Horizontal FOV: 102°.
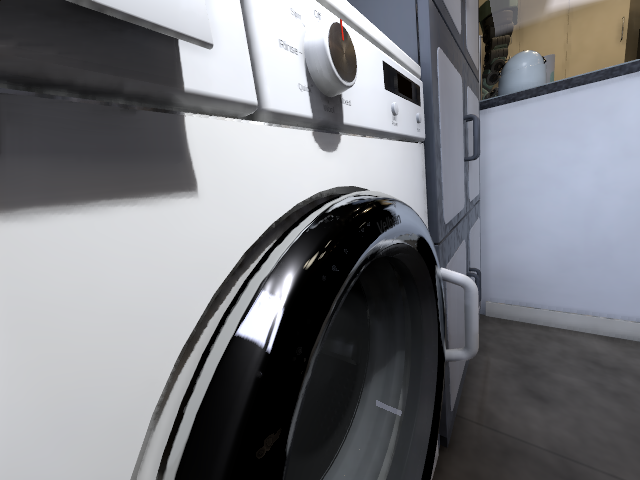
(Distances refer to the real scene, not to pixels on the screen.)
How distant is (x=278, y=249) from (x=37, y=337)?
0.351 ft

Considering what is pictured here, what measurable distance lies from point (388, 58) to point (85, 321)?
1.266ft

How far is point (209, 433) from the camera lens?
0.374 feet

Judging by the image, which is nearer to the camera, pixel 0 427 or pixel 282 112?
pixel 0 427

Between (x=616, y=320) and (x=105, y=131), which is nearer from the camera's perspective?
(x=105, y=131)

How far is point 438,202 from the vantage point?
19.79 inches

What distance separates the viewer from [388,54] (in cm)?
33.4

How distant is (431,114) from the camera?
0.46m

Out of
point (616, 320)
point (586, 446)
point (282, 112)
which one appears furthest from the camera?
point (616, 320)

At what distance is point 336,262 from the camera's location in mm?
165

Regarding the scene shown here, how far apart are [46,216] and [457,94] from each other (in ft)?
2.50

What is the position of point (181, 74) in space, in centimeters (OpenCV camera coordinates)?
(-6.8, -8.2, 12.7)

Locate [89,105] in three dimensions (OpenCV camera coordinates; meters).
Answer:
(-0.092, -0.054, 0.103)

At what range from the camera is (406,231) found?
0.871ft

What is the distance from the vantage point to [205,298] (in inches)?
5.64

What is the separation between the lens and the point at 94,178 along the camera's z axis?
105mm

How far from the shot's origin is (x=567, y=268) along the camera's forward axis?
3.161 feet

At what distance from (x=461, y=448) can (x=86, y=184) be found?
875 millimetres

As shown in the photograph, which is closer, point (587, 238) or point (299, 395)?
point (299, 395)

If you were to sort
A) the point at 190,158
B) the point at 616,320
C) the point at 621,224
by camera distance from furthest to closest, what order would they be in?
the point at 616,320, the point at 621,224, the point at 190,158

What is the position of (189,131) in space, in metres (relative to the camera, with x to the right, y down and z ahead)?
(-0.068, -0.057, 0.135)

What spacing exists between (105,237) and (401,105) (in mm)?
376
